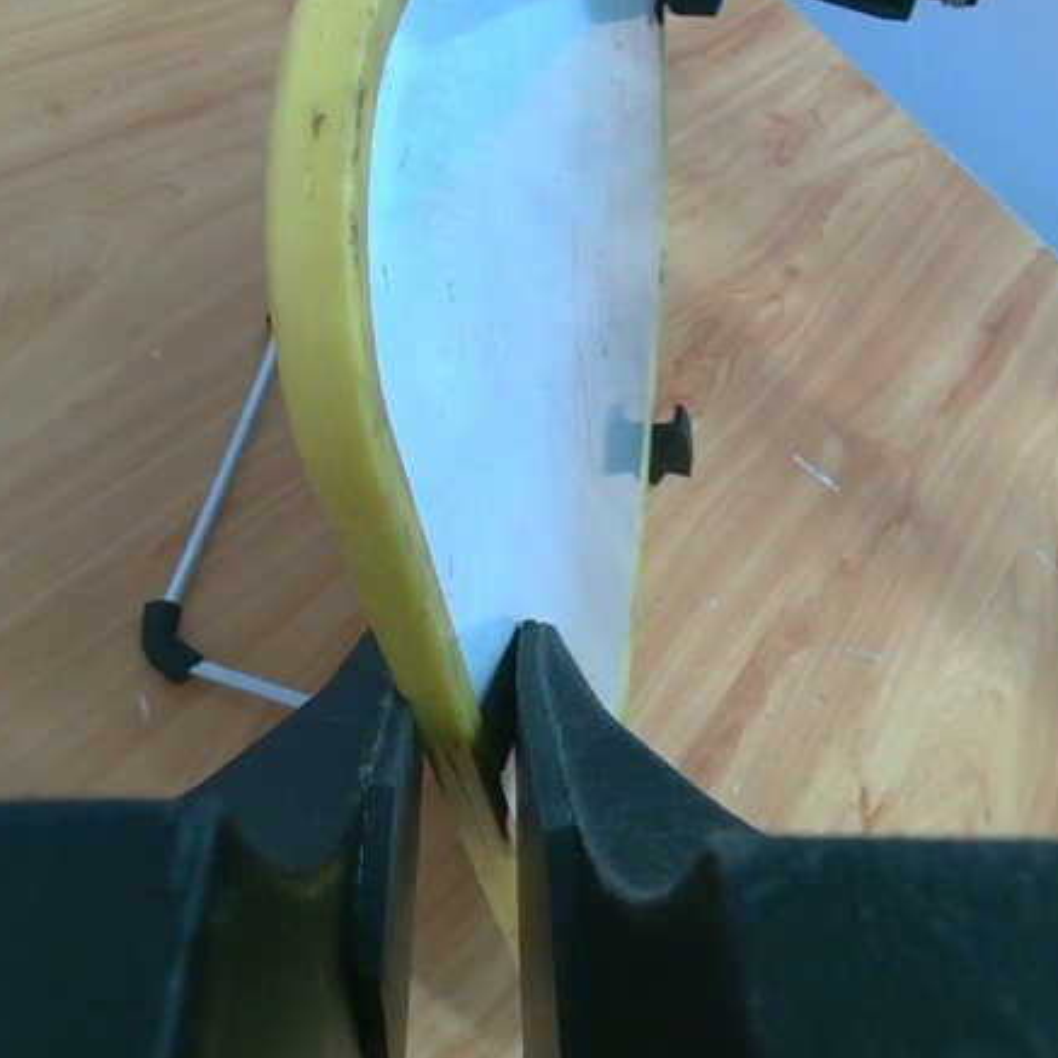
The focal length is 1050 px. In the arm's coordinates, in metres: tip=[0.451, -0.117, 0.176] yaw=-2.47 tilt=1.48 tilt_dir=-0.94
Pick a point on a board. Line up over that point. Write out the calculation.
Board: pixel (466, 131)
Where the gripper would land: (468, 637)
Offset right in the picture ≈ -0.022 m
Offset up in the picture ≈ 0.039 m
Picture right, in the arm's axes = (cos(yaw), sin(yaw)) = (cos(-2.47), sin(-2.47)) = (-0.783, -0.622)
Picture up, in the arm's axes = (-sin(yaw), cos(yaw)) = (0.622, -0.783)
Move = offset right × picture right + offset up × picture up = -0.022 × (-0.783, -0.622) + 0.039 × (0.622, -0.783) = (0.041, -0.017) m
New position = tip + move = (0.451, -0.117) + (0.041, -0.017) = (0.492, -0.134) m
Distance to move = √(0.041² + (-0.017)²) = 0.044 m
Lined up before the move (within 0.02 m)? 0.044 ≥ 0.02, so no
